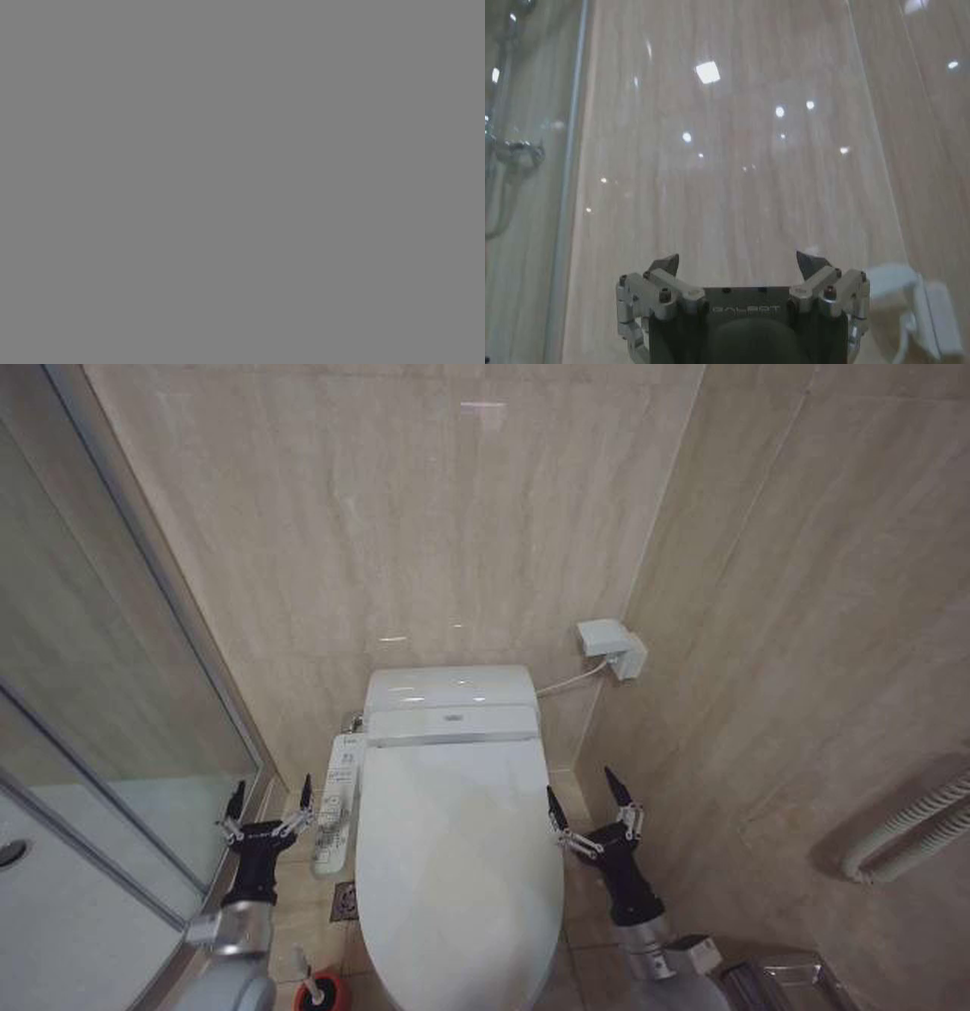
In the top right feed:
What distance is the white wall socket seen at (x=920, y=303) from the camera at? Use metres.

approx. 0.448 metres

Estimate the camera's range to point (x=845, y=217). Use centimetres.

approx. 63.2 centimetres

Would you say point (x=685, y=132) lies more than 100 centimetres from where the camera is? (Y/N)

N

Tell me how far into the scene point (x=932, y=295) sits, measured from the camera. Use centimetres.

approx. 44.2 centimetres

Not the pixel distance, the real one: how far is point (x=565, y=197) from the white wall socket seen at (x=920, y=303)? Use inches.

approx. 43.2 inches

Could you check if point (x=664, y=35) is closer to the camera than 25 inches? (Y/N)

N

